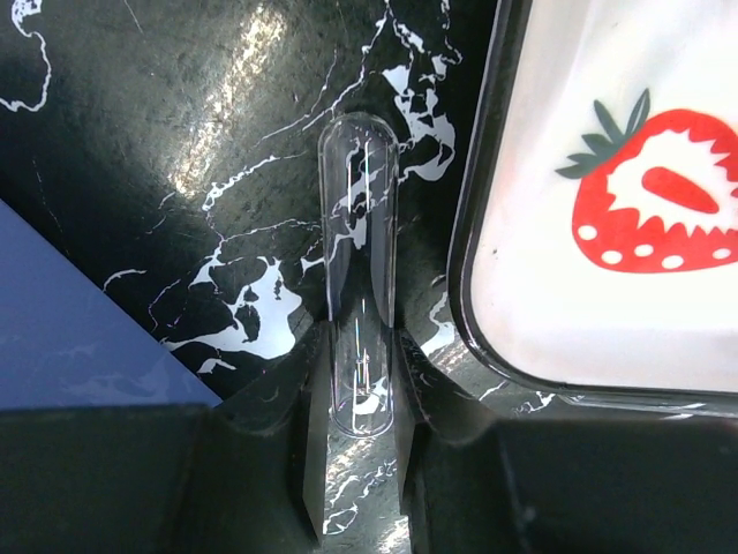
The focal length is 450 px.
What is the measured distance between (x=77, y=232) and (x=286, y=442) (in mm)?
110

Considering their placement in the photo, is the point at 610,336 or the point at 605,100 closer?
the point at 605,100

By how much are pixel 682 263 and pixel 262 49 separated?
0.13m

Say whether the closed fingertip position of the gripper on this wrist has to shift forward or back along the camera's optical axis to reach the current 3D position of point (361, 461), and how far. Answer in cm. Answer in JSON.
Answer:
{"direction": "forward", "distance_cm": 3.5}

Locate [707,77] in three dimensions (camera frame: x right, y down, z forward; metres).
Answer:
(0.081, -0.049, 0.107)

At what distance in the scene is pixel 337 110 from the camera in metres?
0.12

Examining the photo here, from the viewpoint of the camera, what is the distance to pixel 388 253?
0.444 ft

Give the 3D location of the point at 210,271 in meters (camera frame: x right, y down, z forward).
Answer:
(-0.050, -0.003, 0.140)

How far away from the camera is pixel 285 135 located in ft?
0.39

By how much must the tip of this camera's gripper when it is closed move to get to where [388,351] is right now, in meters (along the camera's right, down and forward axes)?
(0.008, 0.005, 0.005)

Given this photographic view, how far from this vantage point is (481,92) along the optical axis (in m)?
0.10

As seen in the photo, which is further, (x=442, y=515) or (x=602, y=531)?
(x=442, y=515)

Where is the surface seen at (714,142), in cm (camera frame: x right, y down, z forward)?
(8.9, -3.6, 11.5)

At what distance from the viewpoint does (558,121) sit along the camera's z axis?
4.35 inches

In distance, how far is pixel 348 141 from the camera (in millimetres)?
119

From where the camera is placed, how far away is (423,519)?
0.264 ft

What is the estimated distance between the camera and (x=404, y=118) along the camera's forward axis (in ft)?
0.38

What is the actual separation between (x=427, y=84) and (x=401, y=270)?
0.175ft

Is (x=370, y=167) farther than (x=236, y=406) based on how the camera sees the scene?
Yes

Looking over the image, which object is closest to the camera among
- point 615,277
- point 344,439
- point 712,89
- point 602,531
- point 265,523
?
point 602,531

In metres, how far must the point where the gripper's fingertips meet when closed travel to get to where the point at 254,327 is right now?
0.04

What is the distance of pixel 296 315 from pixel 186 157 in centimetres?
5.8

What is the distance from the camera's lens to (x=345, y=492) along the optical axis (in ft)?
0.64

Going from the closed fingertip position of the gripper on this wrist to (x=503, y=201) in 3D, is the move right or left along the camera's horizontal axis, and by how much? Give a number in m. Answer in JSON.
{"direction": "right", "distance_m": 0.036}

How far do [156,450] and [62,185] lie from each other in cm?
12.4

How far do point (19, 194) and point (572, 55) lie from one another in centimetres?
15.2

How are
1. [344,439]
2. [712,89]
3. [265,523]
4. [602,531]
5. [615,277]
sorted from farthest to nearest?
[344,439] > [615,277] > [712,89] > [265,523] > [602,531]
